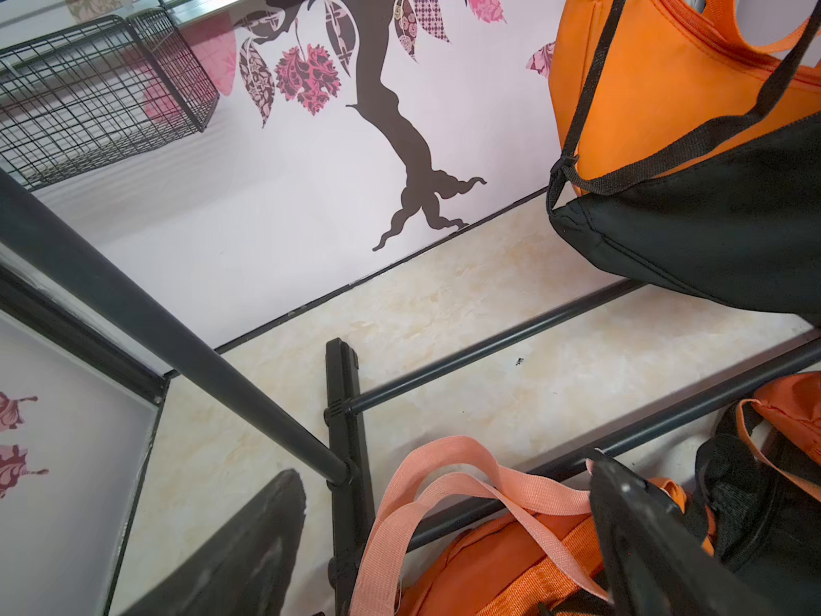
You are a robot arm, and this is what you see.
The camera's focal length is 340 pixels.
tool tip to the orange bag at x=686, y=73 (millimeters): 324
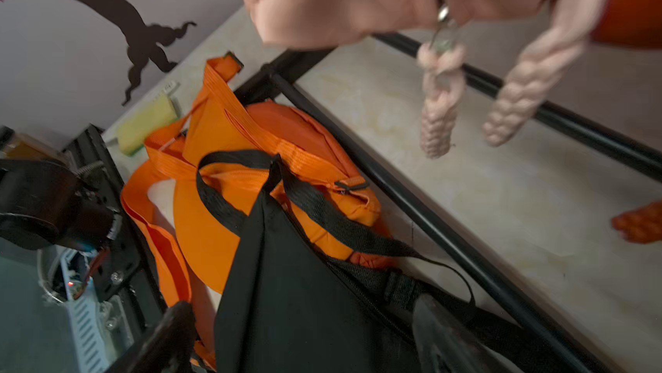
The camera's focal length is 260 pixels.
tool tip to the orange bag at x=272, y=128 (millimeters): 262
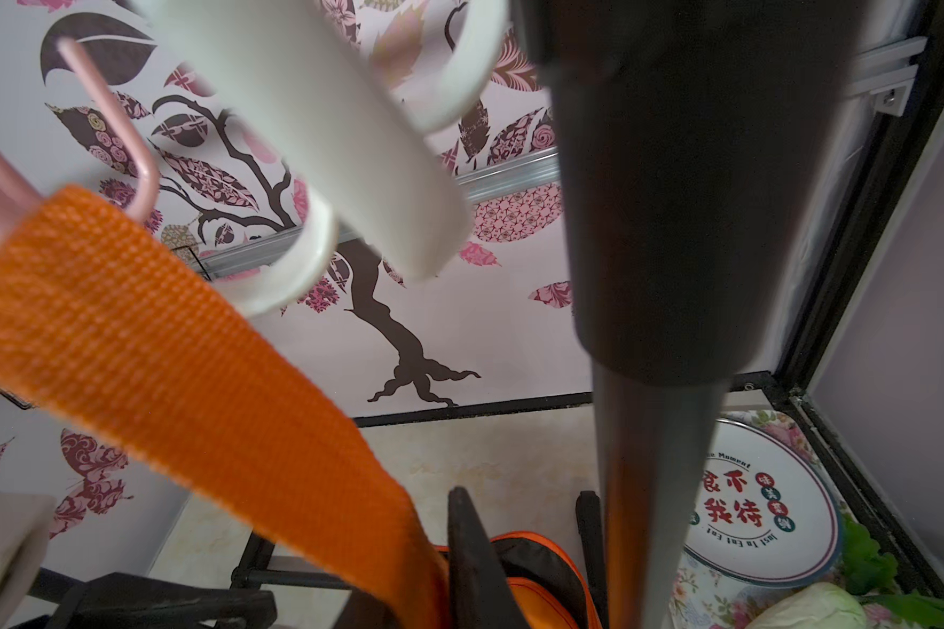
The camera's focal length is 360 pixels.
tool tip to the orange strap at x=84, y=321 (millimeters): 82
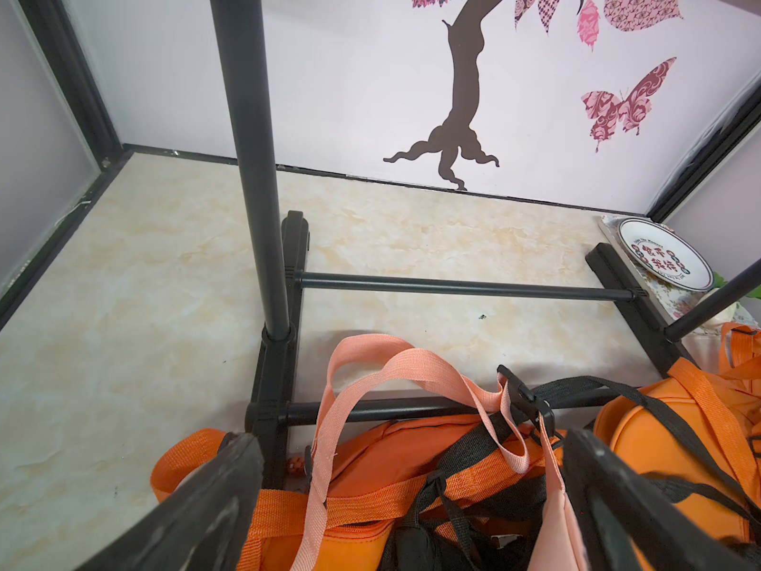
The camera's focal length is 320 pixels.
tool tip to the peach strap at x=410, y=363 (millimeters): 219
